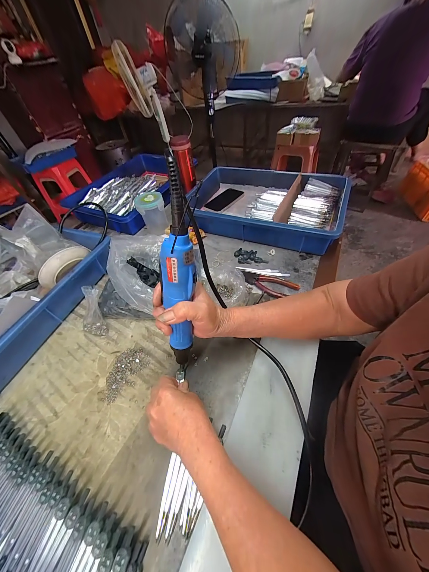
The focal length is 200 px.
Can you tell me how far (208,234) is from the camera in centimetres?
59.3

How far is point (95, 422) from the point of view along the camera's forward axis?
317mm

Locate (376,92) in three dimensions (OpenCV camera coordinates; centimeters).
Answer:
(77.0, -91.9, 97.2)

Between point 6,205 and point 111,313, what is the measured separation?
188.4 centimetres

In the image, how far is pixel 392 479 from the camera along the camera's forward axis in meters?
0.179

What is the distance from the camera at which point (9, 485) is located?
25.9cm

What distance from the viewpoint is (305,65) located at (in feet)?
3.754

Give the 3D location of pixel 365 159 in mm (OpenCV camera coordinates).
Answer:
(1078, -902, 1458)

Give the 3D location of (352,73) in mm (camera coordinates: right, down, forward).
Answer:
(696, -1072, 1032)

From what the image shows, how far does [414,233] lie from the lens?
122.5 centimetres

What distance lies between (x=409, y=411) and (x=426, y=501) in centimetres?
6.6

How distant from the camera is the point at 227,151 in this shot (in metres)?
2.004

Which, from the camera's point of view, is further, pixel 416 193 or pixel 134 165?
pixel 416 193

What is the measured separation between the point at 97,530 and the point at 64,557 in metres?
0.038

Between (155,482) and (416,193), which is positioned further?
(416,193)

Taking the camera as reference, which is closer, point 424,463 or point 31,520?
point 424,463

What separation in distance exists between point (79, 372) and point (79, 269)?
209 mm

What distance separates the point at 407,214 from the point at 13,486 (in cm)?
195.9

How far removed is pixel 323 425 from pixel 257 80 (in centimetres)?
195.4

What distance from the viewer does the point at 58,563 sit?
0.711 ft

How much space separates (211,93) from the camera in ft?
4.623

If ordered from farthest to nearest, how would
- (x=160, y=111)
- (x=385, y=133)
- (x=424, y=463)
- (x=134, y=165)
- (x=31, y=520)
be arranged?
(x=160, y=111), (x=385, y=133), (x=134, y=165), (x=31, y=520), (x=424, y=463)

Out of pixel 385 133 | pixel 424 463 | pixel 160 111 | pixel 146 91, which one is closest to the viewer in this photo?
pixel 424 463
